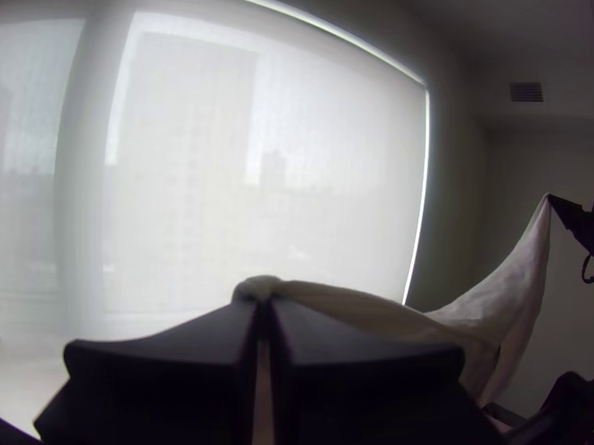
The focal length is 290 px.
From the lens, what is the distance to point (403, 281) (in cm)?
125.8

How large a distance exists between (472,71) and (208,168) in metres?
1.750

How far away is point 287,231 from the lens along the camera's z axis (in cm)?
85.5

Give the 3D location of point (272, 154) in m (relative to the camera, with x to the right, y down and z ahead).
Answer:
(-0.066, -0.192, 0.784)

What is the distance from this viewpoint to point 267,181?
791 mm

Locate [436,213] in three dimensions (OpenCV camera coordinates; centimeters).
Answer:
(71.5, -4.6, 132.7)

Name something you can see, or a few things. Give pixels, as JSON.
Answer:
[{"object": "t-shirt", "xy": [501, 301]}, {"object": "bright window blind", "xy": [174, 166]}]

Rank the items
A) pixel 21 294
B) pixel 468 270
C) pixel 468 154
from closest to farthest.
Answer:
pixel 21 294
pixel 468 154
pixel 468 270

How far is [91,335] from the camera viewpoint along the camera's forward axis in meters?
0.565

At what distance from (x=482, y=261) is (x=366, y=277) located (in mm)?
1199

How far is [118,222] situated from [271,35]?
674 mm

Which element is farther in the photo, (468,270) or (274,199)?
(468,270)

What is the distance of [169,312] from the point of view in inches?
27.15

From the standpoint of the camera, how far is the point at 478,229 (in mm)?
1714

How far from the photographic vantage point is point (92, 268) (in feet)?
1.841

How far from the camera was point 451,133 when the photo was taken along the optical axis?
4.276 ft

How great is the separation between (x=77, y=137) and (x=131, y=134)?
0.137 metres

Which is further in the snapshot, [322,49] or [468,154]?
[468,154]
